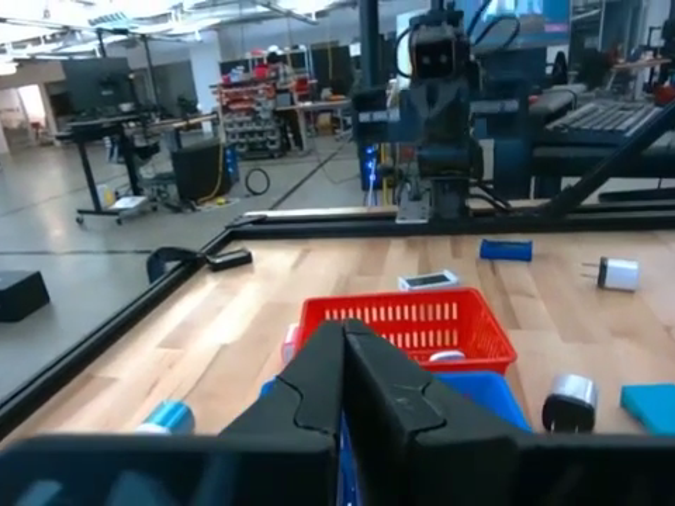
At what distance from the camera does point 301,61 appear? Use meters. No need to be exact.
4.91 meters

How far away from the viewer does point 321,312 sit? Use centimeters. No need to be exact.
41 centimeters

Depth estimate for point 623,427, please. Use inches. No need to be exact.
13 inches

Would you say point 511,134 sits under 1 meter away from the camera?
yes

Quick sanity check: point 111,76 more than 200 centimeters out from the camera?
yes

